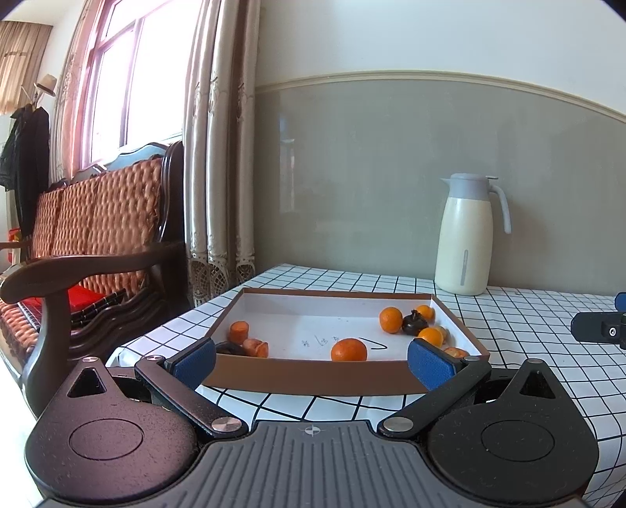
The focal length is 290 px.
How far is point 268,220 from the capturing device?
88.2 centimetres

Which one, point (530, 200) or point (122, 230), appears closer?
point (530, 200)

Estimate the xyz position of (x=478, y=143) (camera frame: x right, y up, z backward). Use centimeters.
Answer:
(43.5, 33.4, -62.9)

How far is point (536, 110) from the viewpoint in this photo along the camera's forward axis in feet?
1.758

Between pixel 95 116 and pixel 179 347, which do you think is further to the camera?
pixel 95 116

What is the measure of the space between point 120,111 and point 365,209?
1.425 m

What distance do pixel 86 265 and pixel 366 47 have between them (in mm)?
944

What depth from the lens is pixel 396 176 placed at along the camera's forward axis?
0.729 meters

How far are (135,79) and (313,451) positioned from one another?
1789mm

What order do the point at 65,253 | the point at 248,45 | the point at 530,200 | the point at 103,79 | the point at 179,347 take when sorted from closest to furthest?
1. the point at 179,347
2. the point at 530,200
3. the point at 248,45
4. the point at 65,253
5. the point at 103,79

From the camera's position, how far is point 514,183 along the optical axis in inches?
24.23

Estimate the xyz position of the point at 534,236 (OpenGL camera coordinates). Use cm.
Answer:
(59.9, 9.3, -62.3)

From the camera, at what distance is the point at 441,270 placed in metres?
0.641

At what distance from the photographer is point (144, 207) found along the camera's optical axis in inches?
32.99

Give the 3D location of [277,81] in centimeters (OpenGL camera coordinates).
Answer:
(-11.4, 59.8, -78.0)

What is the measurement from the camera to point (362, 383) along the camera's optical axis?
11.57 inches

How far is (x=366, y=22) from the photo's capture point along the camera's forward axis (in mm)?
643

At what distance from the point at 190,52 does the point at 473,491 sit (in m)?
1.102

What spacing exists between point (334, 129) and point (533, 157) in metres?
0.569

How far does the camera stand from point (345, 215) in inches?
31.50

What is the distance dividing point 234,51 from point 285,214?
55.3cm

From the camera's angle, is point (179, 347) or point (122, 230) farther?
point (122, 230)

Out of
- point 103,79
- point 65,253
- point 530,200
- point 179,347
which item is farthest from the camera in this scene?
point 103,79
